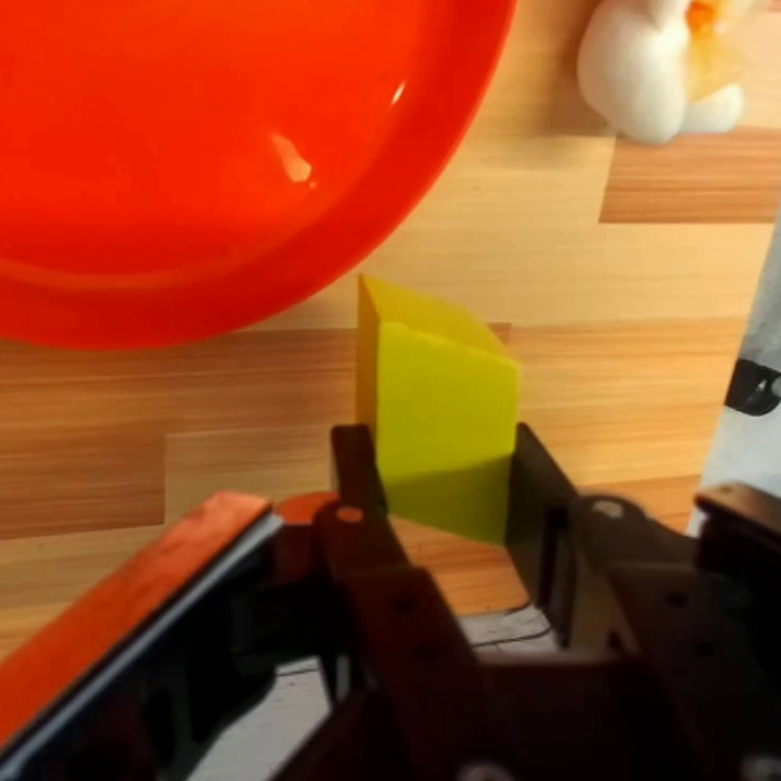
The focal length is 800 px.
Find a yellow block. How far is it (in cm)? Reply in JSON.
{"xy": [434, 367], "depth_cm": 15.1}
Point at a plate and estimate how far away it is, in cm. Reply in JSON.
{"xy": [97, 171], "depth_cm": 19.0}
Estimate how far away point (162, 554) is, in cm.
11.3
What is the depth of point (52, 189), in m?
0.19
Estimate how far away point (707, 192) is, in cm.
23.7
